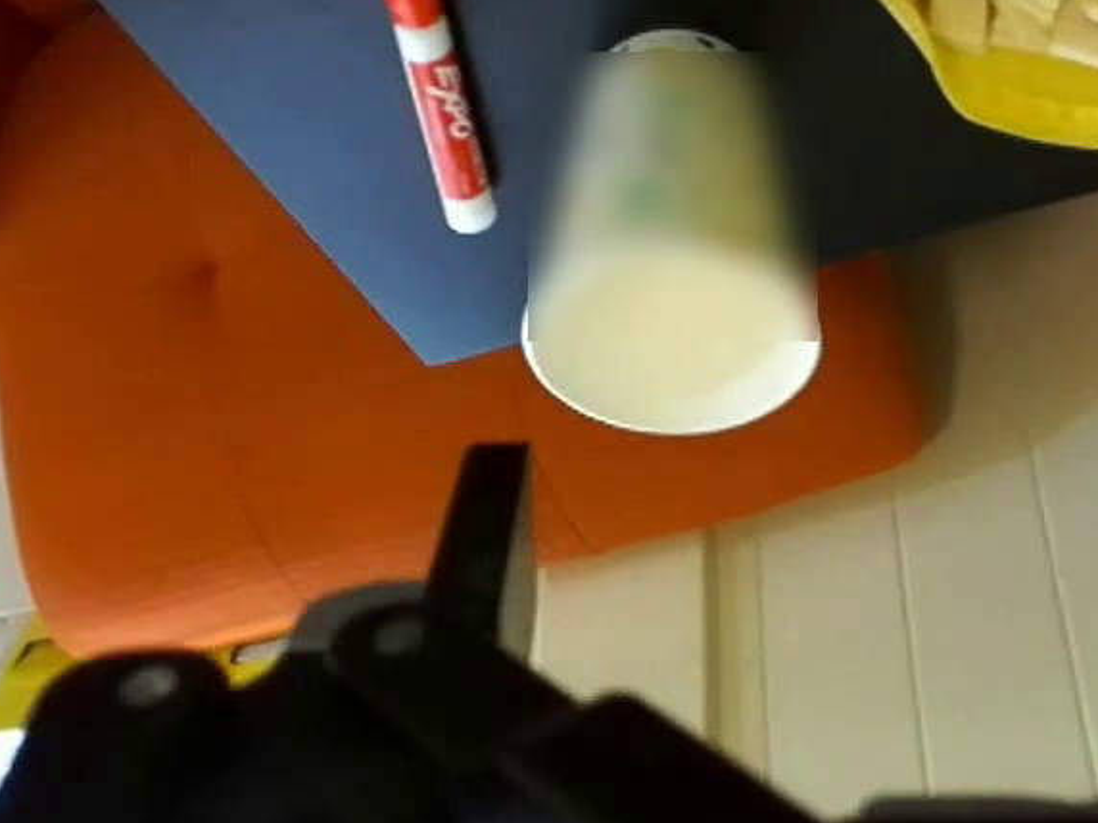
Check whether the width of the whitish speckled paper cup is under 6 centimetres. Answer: No
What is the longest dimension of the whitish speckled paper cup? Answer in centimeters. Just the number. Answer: 12.7
